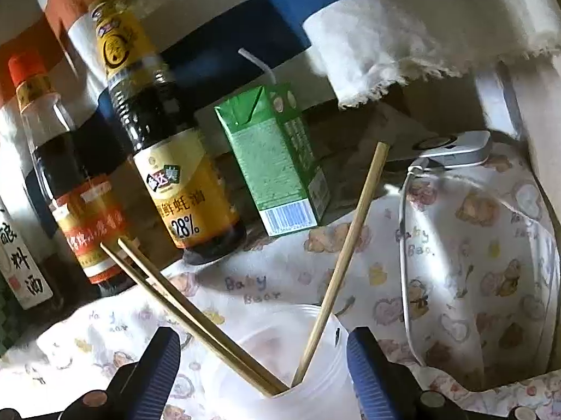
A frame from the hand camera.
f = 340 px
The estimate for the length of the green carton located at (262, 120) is 0.106 metres.
